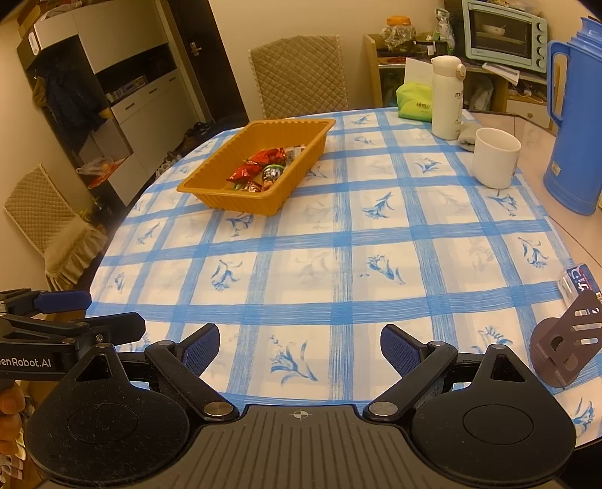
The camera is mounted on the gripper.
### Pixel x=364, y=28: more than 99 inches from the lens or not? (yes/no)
no

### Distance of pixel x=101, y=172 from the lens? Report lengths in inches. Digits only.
73.5

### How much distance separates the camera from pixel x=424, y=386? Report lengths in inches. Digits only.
2.5

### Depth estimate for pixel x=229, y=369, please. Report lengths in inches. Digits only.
11.8

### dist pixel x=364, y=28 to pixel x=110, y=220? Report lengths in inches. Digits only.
91.5

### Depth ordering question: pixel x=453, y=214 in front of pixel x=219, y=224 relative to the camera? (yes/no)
yes

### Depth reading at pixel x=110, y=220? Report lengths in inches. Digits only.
78.9

